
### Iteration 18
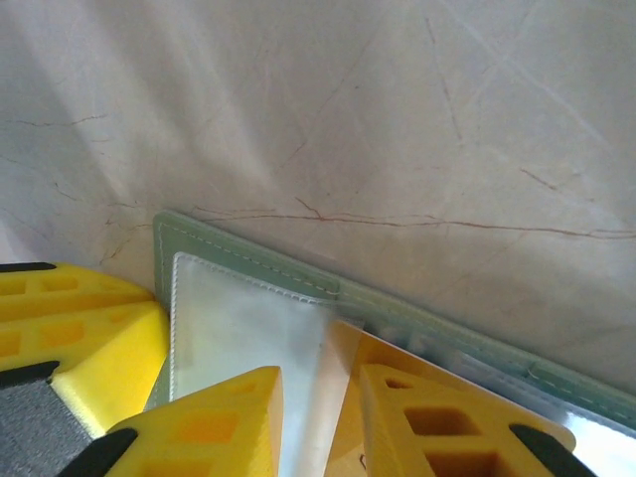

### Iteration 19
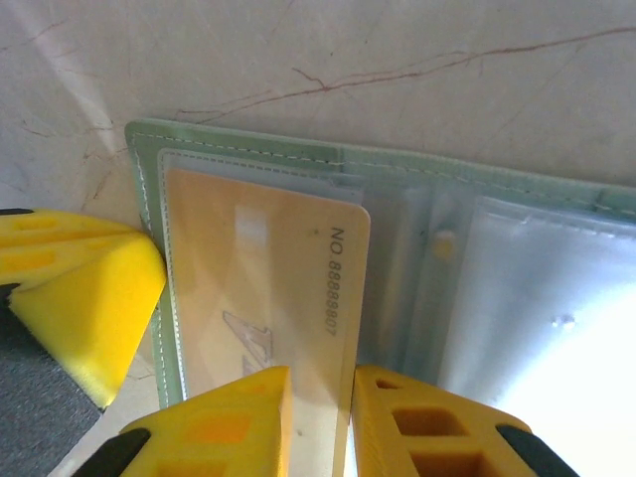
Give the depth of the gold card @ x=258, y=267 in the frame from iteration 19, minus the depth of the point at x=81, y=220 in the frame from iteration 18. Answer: -3.3 centimetres.
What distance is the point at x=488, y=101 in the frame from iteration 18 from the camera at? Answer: 6.8 centimetres.
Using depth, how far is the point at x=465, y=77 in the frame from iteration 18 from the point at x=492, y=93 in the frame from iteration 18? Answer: 0.6 centimetres.
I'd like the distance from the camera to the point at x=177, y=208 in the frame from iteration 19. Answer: 10.0 centimetres.
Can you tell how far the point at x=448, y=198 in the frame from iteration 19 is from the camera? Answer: 7.5 centimetres.
